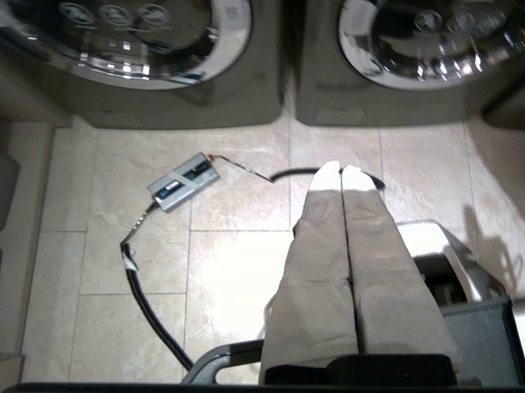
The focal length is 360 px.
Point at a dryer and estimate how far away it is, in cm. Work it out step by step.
Location: (160, 64)
Opposite edges: (12, 64), (279, 64)
Span in the image = 279 - 12 = 267 px
Physical span ≈ 62.6 cm
Distance = focal length × physical span / span in the image = 360 × 62.6 / 267 = 84.4 cm
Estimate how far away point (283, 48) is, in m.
0.966
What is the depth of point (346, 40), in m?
0.829
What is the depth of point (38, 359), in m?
1.062
